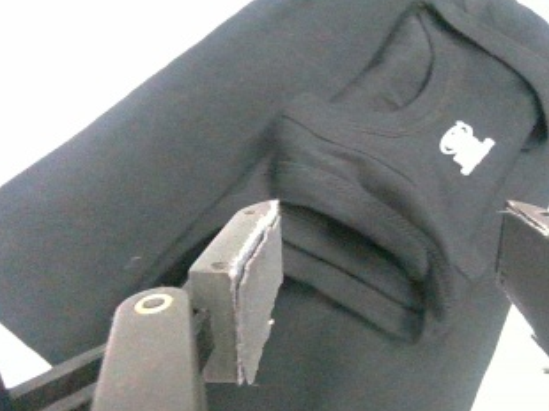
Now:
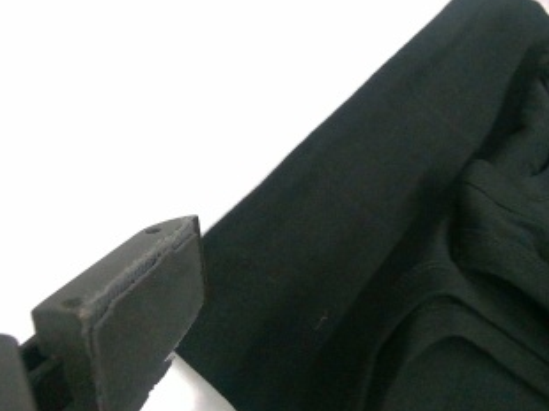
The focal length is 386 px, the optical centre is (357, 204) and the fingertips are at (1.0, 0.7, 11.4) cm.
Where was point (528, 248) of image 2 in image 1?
[348, 179]
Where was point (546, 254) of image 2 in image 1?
[368, 184]
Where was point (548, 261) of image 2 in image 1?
[371, 192]
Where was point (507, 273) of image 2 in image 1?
[322, 205]
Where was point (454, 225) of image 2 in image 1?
[273, 161]
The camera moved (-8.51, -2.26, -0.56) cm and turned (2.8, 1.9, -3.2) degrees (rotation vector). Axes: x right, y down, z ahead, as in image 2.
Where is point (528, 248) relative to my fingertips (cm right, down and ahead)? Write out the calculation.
Same point in image 1: (348, 179)
Lens distortion: small
Without the rotation = (348, 179) rotated by (-2.8, -1.9, 3.2) degrees = (336, 197)
Shift in x = 336 - 528 = -192 px
Pixels from centre = 336 - 357 = -21 px
Depth = (focal length · move right - pixels from centre · move ahead) / shift = (386 · (-8.51) - (-21) · (-0.56)) / (-192) = (-3284.86 - 11.76) / (-192) = -3296.62 / (-192) = 17.2 cm
Right of the camera = (x - centre x) · depth / focal length = (528 - 357) · 17.2 / 386 = 7.6 cm
Down from the camera = (y - centre y) · depth / focal length = (248 - 204) · 17.2 / 386 = 2.0 cm
Offset = (right, down, depth) - fingertips = (7.6, 2.0, 17.2) - (1.0, 0.7, 11.4) = (6.6, 1.3, 5.8) cm
Between the fingers? no
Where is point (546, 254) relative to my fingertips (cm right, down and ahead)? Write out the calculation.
Same point in image 1: (368, 184)
Lens distortion: small
Without the rotation = (368, 184) rotated by (-2.8, -1.9, 3.2) degrees = (356, 203)
Shift in x = 356 - 546 = -190 px
Pixels from centre = 356 - 357 = -1 px
Depth = (focal length · move right - pixels from centre · move ahead) / shift = (386 · (-8.51) - (-1) · (-0.56)) / (-190) = (-3284.86 - 0.56) / (-190) = -3285.42 / (-190) = 17.3 cm
Right of the camera = (x - centre x) · depth / focal length = (546 - 357) · 17.3 / 386 = 8.5 cm
Down from the camera = (y - centre y) · depth / focal length = (254 - 204) · 17.3 / 386 = 2.2 cm
Offset = (right, down, depth) - fingertips = (8.5, 2.2, 17.3) - (1.0, 0.7, 11.4) = (7.5, 1.5, 5.9) cm
Between the fingers? no
